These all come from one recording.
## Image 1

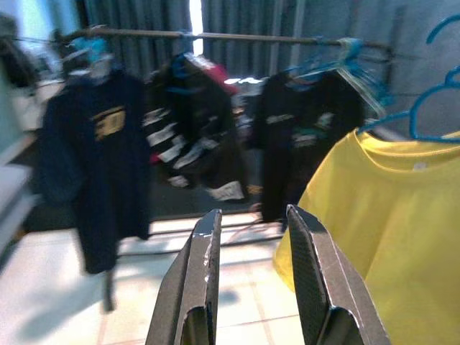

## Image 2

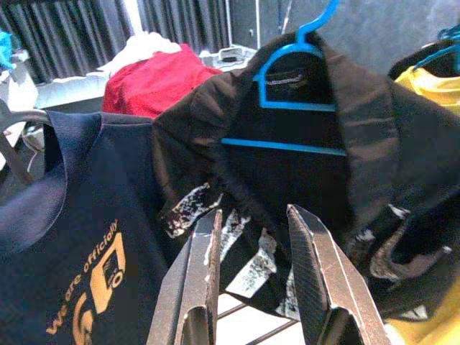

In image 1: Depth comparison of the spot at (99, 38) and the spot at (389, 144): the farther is the spot at (99, 38).
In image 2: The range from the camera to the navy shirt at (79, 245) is 0.283 meters.
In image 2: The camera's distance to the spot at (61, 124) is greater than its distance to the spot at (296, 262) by 0.152 meters.
